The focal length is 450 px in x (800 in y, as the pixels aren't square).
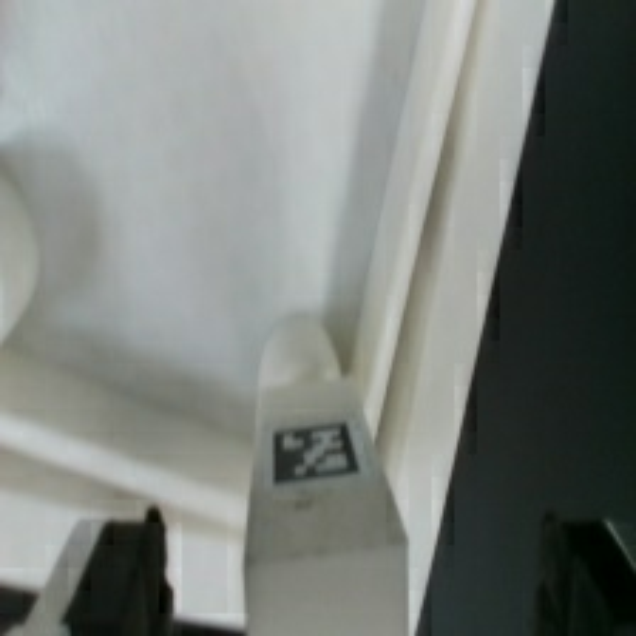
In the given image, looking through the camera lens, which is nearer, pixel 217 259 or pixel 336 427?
pixel 336 427

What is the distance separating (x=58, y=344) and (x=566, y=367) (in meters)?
0.21

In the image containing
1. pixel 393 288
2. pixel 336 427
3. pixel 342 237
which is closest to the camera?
pixel 336 427

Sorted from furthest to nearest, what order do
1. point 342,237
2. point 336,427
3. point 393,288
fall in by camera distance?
point 342,237
point 393,288
point 336,427

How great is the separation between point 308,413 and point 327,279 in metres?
0.06

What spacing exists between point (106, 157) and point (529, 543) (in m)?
0.21

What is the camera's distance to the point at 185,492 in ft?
0.53

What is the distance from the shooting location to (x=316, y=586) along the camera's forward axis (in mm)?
86

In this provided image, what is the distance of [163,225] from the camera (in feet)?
0.55

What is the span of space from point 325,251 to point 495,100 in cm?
6.8

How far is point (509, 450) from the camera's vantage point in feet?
0.69

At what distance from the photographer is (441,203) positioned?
0.503 ft

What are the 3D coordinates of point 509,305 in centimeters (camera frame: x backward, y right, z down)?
(-19.5, 8.1, -0.2)

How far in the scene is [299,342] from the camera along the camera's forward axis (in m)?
0.17

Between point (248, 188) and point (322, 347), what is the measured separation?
0.144 feet

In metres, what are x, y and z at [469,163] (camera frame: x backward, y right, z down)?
(-0.152, 0.050, -0.029)

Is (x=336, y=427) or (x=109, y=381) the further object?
(x=109, y=381)

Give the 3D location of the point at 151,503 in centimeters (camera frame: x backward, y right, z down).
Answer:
(-16.0, -6.1, 3.8)

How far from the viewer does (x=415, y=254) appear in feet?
0.51

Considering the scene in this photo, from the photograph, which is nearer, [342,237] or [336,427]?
[336,427]

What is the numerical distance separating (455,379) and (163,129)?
118mm

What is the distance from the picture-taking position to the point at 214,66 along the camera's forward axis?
6.26 inches

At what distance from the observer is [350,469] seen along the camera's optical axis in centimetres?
10.6
